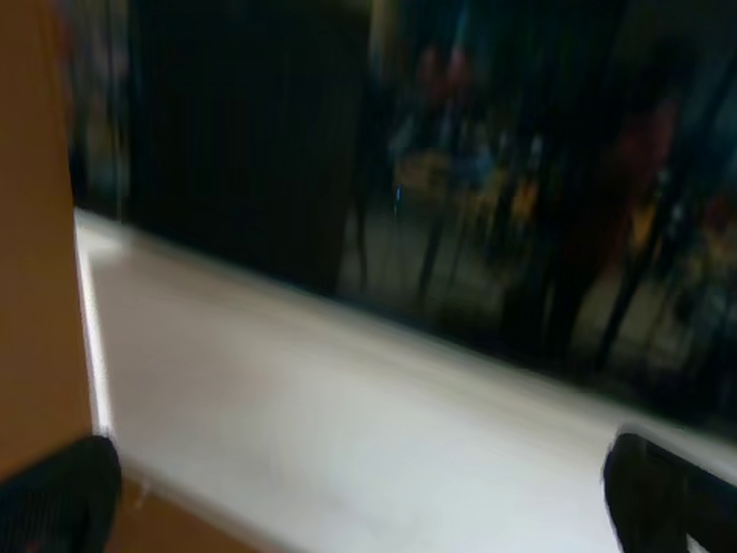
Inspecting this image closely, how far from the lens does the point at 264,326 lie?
23.76 inches

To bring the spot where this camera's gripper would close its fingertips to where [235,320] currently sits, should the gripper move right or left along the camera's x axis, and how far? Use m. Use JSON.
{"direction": "left", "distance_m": 0.164}

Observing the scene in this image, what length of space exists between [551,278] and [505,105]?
315mm

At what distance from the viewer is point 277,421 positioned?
65.2 cm

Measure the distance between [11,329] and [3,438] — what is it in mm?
154

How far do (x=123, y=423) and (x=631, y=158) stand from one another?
90.9 cm

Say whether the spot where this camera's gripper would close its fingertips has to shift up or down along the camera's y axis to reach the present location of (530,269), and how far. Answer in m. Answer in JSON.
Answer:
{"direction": "up", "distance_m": 0.044}

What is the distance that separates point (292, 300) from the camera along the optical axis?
0.61m

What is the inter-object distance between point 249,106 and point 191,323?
0.45 metres

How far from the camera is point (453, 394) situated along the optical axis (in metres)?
0.54

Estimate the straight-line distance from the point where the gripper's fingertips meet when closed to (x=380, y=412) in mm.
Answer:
502

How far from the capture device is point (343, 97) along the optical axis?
90.0 centimetres

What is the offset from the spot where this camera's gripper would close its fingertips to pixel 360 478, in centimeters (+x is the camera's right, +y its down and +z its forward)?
(-1.0, 22.3, 53.6)

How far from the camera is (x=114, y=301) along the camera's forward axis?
0.70 meters

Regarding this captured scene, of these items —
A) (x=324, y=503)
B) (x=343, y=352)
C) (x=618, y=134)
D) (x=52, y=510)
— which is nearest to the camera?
(x=52, y=510)

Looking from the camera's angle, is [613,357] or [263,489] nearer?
[613,357]

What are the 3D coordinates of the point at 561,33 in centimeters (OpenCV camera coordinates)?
(30.0, -37.8, 77.0)

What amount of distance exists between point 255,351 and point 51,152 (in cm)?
35.1

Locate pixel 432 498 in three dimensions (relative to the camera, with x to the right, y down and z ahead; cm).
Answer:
(7.7, 26.7, 59.6)

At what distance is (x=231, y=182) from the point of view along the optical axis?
916 mm

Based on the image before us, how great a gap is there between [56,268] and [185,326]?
7.49 inches

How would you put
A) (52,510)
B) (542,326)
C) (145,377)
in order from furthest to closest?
(145,377), (542,326), (52,510)

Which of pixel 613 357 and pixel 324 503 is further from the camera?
pixel 324 503

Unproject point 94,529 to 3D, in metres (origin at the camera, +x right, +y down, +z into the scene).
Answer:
(-0.047, 0.044, 0.085)

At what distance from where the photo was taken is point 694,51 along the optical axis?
711 millimetres

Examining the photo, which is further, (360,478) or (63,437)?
(63,437)

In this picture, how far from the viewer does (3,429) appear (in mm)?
647
